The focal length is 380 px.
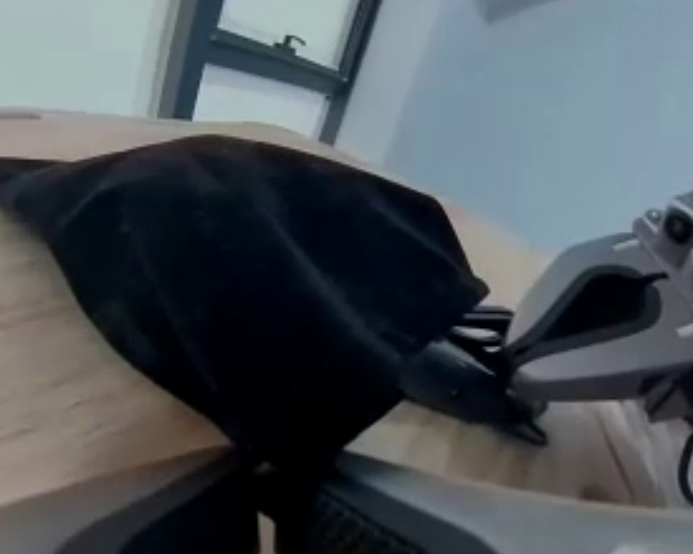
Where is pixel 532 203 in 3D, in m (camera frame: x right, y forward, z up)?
(1.081, 2.163, 0.408)

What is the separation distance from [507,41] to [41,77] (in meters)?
2.29

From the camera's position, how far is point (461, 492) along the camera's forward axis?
3.12 inches

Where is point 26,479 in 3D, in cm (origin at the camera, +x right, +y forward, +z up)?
(-10.2, 9.1, -7.1)

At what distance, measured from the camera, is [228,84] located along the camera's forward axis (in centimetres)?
104.7

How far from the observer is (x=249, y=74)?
1.10 m

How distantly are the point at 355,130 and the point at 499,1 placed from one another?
1305 millimetres

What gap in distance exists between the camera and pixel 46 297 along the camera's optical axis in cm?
14.9

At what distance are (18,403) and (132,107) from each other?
3.309ft

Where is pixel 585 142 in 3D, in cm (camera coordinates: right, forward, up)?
(133.9, 195.6, 70.6)

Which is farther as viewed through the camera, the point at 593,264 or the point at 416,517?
the point at 593,264

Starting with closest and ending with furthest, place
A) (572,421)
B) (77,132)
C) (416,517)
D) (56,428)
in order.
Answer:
1. (416,517)
2. (56,428)
3. (572,421)
4. (77,132)

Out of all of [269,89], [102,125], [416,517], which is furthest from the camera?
[269,89]

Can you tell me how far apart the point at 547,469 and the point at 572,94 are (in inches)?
91.92

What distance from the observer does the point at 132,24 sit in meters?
0.72

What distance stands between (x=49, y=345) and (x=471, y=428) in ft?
0.69

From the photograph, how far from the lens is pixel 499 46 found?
1.99 meters

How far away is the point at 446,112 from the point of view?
86.55 inches

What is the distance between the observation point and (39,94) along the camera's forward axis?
619mm

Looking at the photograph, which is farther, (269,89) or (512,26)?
(512,26)

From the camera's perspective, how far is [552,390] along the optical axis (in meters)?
0.18

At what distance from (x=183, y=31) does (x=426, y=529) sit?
1064 millimetres

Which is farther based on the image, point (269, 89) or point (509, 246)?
point (269, 89)
